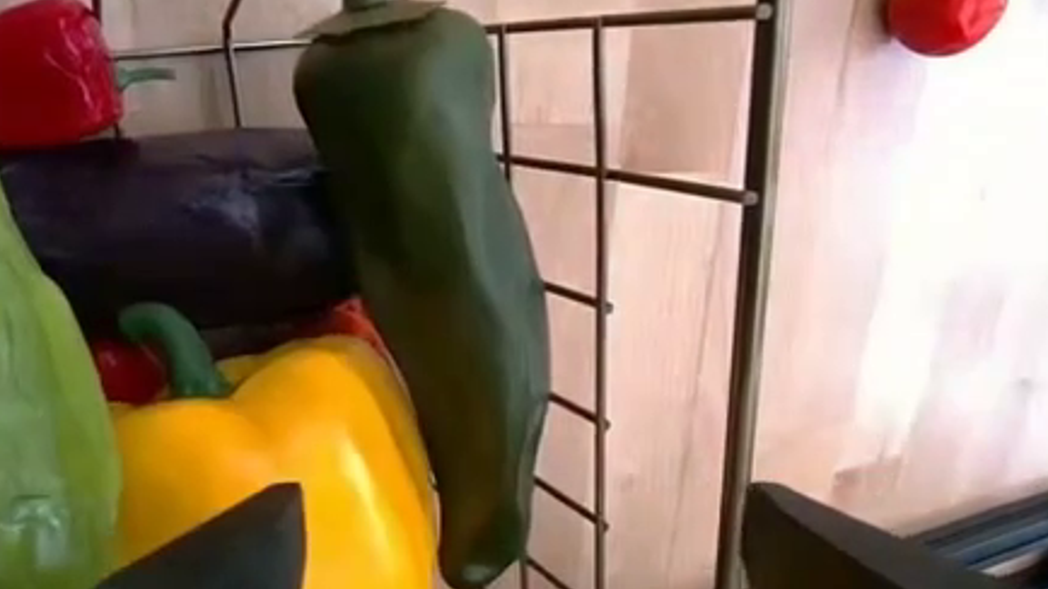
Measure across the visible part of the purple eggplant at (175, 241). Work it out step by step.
True size ≈ 3.8 cm
Edges: (165, 137), (182, 310)
Size in pixels = √((182 − 165)² + (310 − 137)²) = 174 px
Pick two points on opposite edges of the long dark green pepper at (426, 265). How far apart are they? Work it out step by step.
True size ≈ 3.5 cm
Edges: (358, 287), (527, 235)
Size in pixels = √((527 − 358)² + (287 − 235)²) = 177 px
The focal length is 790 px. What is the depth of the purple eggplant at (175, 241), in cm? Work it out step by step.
Distance from the camera = focal length × true size ÷ size in pixels = 790 × 3.8 ÷ 174 = 17.3 cm
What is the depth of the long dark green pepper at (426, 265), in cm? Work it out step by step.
Distance from the camera = focal length × true size ÷ size in pixels = 790 × 3.5 ÷ 177 = 15.6 cm
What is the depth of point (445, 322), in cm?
15.1
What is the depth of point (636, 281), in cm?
27.5
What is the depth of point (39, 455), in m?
0.106
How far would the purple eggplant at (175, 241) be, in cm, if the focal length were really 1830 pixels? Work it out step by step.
Distance from the camera = focal length × true size ÷ size in pixels = 1830 × 3.8 ÷ 174 = 40.0 cm
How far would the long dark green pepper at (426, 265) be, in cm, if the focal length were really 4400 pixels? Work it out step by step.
Distance from the camera = focal length × true size ÷ size in pixels = 4400 × 3.5 ÷ 177 = 87.0 cm
